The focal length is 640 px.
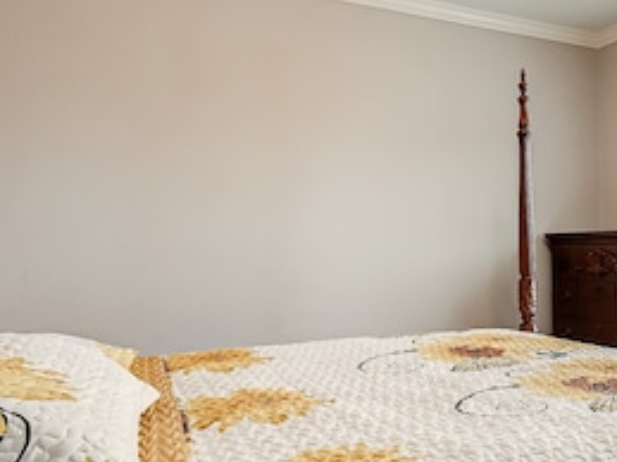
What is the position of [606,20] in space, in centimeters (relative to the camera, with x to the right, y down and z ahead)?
(173, -122, 344)

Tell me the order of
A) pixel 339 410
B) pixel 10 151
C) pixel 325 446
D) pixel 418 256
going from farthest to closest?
1. pixel 418 256
2. pixel 10 151
3. pixel 339 410
4. pixel 325 446

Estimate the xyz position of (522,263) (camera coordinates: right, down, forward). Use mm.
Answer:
(940, 139, 2642)

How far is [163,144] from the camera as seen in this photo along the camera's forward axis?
9.75ft

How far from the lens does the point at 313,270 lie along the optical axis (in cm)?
315

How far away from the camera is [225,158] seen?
305 centimetres

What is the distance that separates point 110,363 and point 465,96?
2614 mm

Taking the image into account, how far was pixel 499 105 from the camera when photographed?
3.51 meters

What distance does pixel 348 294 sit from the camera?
126 inches

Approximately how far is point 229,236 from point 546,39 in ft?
7.14

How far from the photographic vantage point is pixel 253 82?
3101 mm

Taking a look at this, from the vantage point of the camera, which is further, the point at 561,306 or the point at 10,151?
the point at 561,306

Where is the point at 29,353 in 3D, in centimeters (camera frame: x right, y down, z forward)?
(-48, 22, 128)

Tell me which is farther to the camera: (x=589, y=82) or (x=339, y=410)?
(x=589, y=82)

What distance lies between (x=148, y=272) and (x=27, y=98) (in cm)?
83

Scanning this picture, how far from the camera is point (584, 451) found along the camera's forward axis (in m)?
0.93

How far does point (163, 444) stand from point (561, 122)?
3.20 m

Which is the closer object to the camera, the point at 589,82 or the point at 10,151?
the point at 10,151

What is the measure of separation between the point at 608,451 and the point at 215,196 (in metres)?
2.33

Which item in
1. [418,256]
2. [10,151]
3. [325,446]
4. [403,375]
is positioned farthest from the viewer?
[418,256]

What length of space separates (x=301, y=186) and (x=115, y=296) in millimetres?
943

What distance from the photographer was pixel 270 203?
10.2 ft

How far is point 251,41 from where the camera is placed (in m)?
3.10
